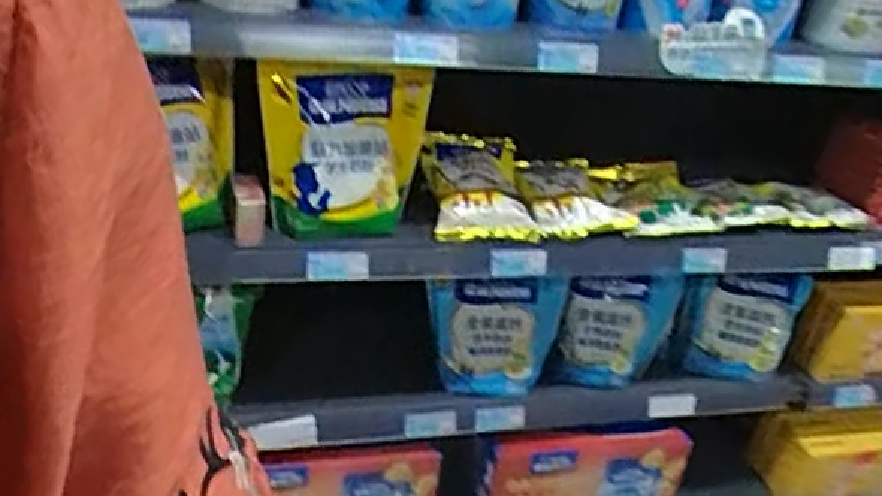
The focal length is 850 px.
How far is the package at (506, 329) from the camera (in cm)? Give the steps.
Edges: (426, 295), (567, 295)
Actual span ≈ 22.9 cm
Apparent span = 567 - 426 = 141 px
Distance = focal length · actual span / apparent span = 850 · 22.9 / 141 = 138.0 cm
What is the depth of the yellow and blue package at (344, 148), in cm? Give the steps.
Edges: (257, 79), (434, 79)
Actual span ≈ 24.9 cm
Apparent span = 434 - 257 = 177 px
Distance = focal length · actual span / apparent span = 850 · 24.9 / 177 = 119.6 cm
